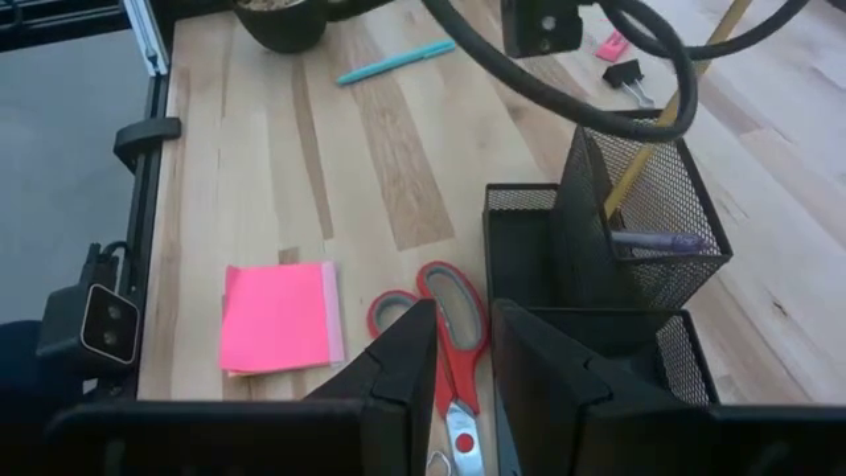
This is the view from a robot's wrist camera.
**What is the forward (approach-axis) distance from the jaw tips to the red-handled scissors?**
about 11.5 cm

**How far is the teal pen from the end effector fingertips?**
about 41.3 cm

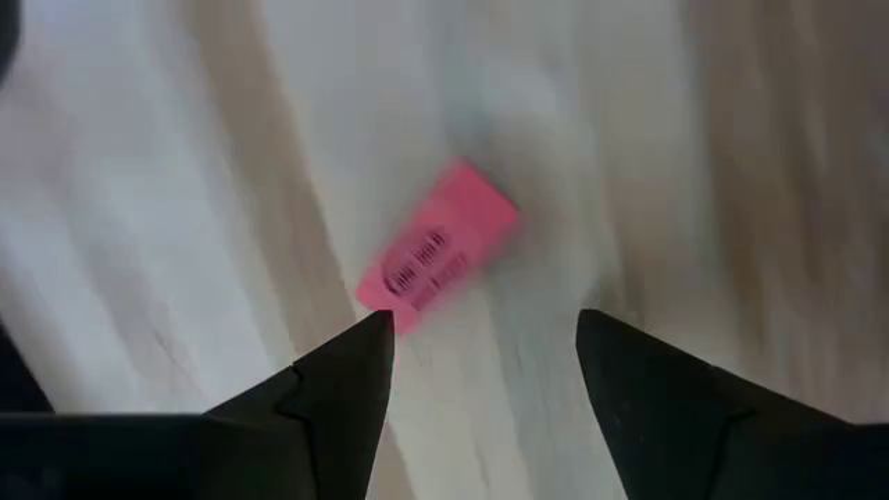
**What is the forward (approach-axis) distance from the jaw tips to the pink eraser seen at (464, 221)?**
about 0.8 cm

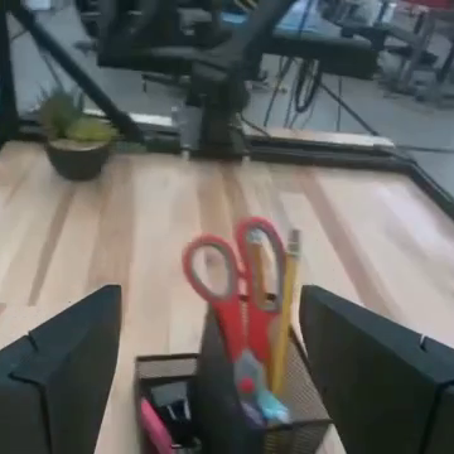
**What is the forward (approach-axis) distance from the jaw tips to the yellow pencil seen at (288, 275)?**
about 16.0 cm

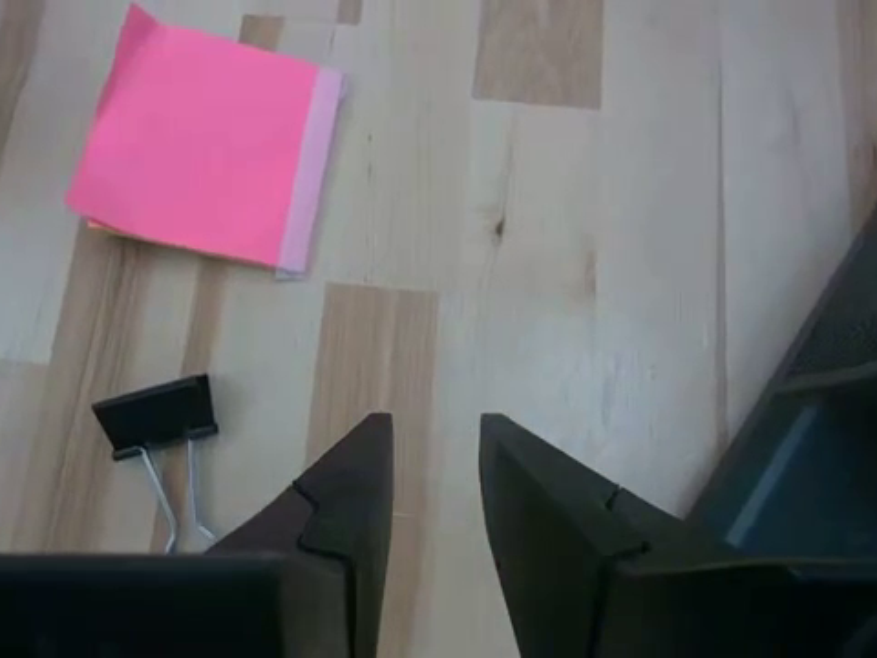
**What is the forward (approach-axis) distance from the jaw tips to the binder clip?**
about 6.5 cm

